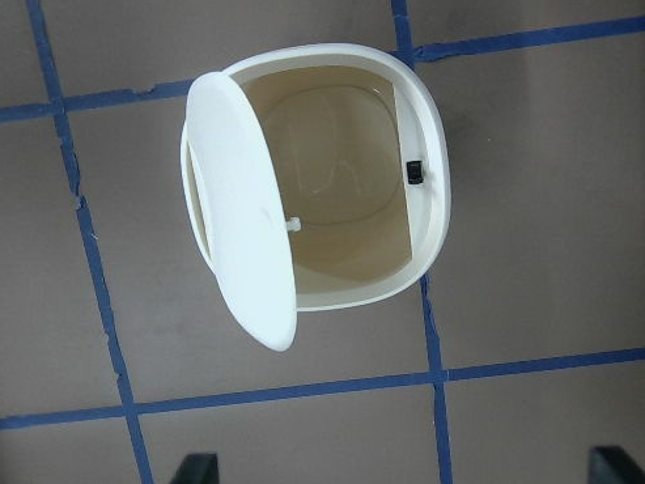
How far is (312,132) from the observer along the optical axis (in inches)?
16.16

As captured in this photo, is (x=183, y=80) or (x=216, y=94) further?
(x=183, y=80)

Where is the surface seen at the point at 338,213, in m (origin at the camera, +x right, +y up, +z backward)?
(0.011, 0.020, -0.424)

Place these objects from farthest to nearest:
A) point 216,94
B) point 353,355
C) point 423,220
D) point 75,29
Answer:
point 353,355
point 75,29
point 423,220
point 216,94

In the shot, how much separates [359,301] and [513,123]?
0.187 m

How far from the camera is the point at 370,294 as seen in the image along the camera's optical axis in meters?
0.301

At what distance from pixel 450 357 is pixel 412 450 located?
0.085 metres

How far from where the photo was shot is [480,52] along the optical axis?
1.290 ft

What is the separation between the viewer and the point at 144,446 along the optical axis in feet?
1.613

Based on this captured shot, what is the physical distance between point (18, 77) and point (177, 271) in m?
0.168

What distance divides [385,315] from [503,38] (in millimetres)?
210

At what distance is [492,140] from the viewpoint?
407 mm

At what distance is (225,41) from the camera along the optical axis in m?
0.405

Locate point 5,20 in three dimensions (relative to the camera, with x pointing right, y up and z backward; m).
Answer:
(-0.209, 0.147, -0.411)

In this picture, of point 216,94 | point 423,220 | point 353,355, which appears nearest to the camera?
point 216,94

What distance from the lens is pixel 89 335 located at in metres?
0.469

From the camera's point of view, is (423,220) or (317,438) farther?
(317,438)

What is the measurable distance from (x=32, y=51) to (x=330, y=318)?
0.274m

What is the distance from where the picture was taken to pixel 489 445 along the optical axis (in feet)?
1.536

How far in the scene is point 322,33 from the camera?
1.307 feet

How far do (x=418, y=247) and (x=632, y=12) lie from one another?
23.3 cm

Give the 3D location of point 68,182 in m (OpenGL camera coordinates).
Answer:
(-0.179, 0.042, -0.438)

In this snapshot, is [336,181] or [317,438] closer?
[336,181]
